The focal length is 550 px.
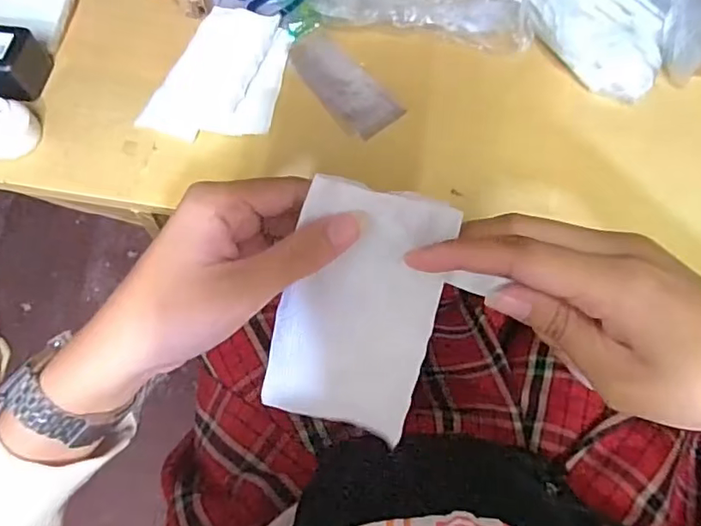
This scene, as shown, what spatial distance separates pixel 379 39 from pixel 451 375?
33.7 cm

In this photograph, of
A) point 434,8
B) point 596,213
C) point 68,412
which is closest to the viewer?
point 68,412

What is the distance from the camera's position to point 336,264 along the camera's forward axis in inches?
9.53

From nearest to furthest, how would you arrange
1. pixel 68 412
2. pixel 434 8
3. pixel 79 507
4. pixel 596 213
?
1. pixel 68 412
2. pixel 596 213
3. pixel 434 8
4. pixel 79 507

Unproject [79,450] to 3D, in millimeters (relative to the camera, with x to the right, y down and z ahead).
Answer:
(-124, 85, 248)

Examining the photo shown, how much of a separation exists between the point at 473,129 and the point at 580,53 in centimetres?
11.7

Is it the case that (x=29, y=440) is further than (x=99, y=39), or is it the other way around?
(x=99, y=39)

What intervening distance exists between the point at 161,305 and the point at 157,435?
820 millimetres

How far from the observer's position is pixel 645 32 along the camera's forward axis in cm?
50.6

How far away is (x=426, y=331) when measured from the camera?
9.47 inches

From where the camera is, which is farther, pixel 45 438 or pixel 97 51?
pixel 97 51

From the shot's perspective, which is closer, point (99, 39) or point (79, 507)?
point (99, 39)

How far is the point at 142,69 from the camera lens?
1.718 feet

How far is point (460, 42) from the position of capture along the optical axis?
0.528 metres

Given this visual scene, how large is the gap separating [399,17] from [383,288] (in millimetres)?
361

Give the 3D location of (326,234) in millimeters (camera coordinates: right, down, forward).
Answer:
(-11, -13, 230)

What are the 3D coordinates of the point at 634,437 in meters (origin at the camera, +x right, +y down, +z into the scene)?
(0.230, 0.140, 0.471)

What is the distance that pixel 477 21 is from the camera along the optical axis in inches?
20.19

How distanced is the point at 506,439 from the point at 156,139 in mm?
407

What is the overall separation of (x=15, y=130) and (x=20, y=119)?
11 millimetres

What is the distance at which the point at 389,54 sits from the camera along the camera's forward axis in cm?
52.1

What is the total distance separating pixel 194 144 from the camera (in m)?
0.485

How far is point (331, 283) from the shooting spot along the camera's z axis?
9.62 inches
